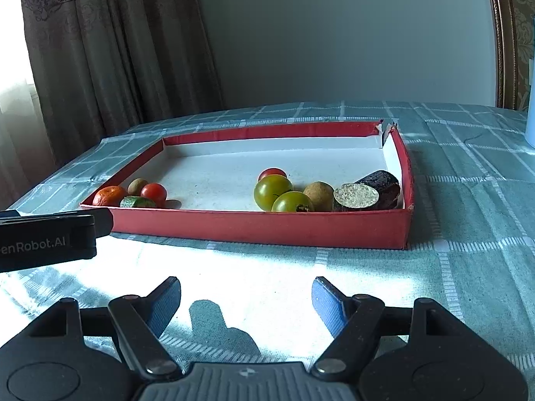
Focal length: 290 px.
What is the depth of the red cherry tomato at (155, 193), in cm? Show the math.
Real size ≈ 2.8 cm
Endpoints: (145, 185), (165, 201)
Size in pixels = sqrt((165 - 145)^2 + (201 - 185)^2) = 26 px
Depth = focal length * real size / size in pixels = 290 * 2.8 / 26 = 31.2 cm
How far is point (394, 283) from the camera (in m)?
0.165
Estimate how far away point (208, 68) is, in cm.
126.2
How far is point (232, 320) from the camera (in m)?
0.169
